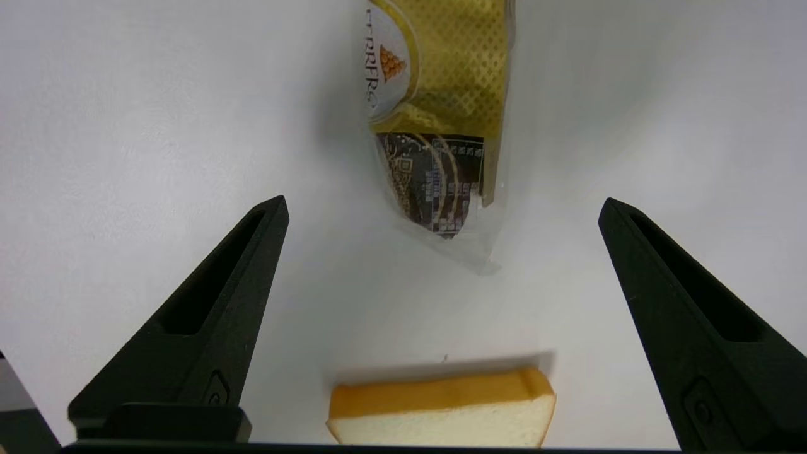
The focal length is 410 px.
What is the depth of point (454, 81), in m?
0.115
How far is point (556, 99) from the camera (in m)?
0.157
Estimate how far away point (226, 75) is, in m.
0.138
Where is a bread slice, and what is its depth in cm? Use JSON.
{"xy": [480, 410], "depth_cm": 19.8}
